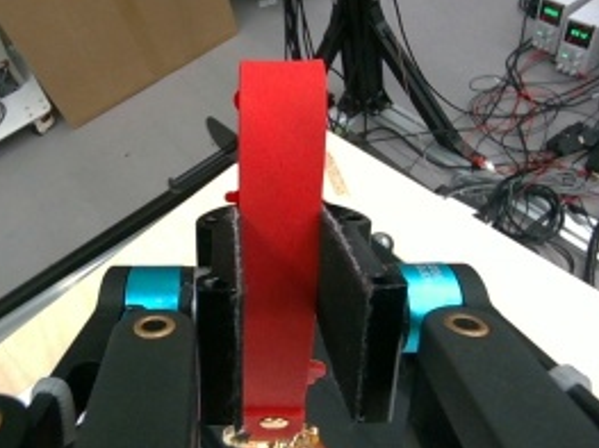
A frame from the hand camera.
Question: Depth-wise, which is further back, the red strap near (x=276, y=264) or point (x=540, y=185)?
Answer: point (x=540, y=185)

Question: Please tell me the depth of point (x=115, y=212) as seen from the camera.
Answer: roughly 143.3 cm

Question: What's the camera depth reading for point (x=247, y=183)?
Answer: roughly 9.9 cm

